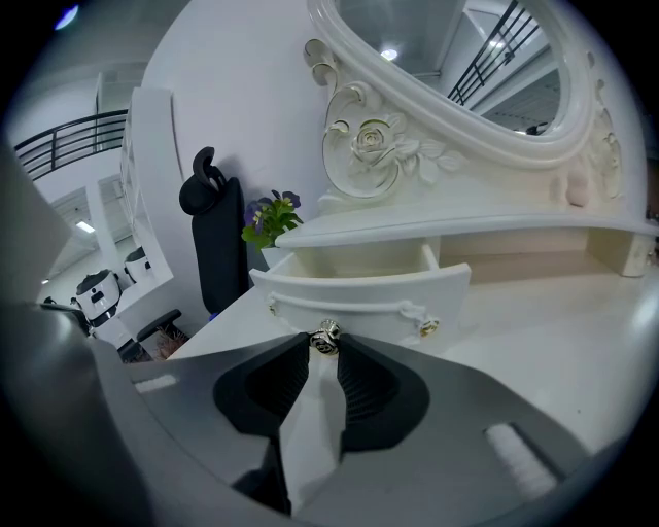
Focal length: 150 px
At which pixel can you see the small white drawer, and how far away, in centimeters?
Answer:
x=360, y=293, 10 centimetres
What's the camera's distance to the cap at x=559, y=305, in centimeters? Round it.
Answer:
no cap in this image
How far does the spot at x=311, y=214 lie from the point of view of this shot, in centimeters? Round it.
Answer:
37 centimetres
